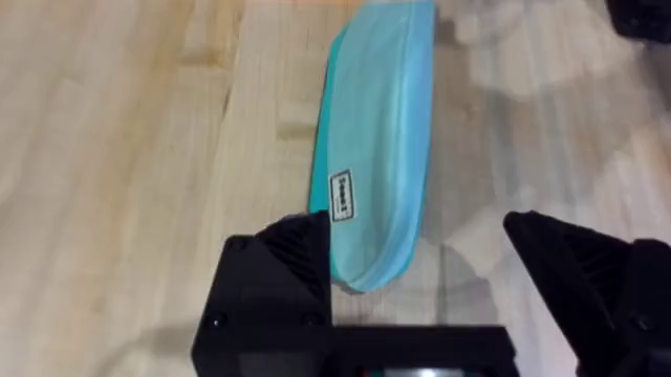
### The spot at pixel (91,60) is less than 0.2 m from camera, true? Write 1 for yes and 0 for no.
0

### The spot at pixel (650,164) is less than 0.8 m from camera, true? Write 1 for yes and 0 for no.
1

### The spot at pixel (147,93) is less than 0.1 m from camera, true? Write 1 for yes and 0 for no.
0

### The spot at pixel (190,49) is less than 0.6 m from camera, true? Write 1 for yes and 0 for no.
1

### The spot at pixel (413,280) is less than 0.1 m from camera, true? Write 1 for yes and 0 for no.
0

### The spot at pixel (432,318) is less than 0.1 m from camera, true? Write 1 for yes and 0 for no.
0

